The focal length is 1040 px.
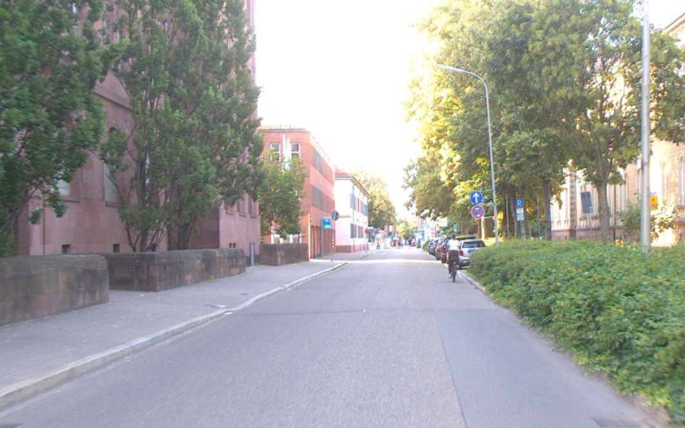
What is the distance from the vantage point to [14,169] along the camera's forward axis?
19.7m

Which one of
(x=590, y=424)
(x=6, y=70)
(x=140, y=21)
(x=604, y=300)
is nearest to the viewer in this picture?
(x=590, y=424)

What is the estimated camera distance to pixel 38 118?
19.2m

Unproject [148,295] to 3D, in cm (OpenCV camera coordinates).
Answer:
(-504, 202, 2768)

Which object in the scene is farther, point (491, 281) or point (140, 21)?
point (140, 21)

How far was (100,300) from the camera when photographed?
23.1 m

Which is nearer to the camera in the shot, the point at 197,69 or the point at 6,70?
the point at 6,70

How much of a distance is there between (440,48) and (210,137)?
28.9 metres

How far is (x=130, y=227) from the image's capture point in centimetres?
3255

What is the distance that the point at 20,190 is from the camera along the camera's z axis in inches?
770

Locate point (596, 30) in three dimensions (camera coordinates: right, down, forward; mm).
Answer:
(6829, -4713, 27688)

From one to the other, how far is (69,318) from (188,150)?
14.1m

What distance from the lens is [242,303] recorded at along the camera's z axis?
27.2 meters

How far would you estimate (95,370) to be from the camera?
13.7 meters

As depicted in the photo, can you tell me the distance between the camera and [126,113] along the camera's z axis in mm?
36946

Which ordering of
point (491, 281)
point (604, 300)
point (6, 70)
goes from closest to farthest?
point (604, 300) → point (6, 70) → point (491, 281)

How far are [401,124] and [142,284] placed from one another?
45150 millimetres

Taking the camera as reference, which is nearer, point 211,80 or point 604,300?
point 604,300

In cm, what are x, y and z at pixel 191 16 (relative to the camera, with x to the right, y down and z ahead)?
(-455, -572, 3228)

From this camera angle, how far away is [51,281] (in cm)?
2025

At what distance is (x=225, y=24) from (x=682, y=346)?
100 ft

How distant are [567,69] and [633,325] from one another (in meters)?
18.0

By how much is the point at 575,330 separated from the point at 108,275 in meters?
13.1
